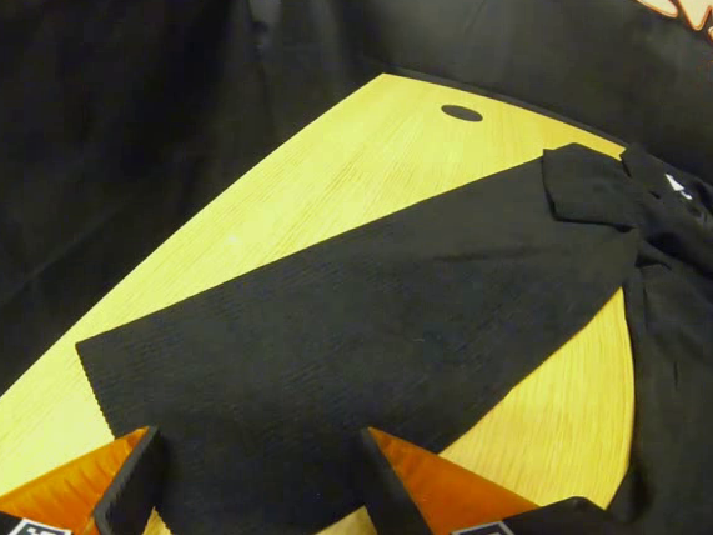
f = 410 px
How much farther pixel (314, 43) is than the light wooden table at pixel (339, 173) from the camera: 423 mm.
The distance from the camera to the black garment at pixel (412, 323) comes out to 171 mm.
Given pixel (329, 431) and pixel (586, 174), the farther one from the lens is pixel (586, 174).
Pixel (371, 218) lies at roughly 224 mm from the camera.
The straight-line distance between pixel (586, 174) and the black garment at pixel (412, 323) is 292 mm.
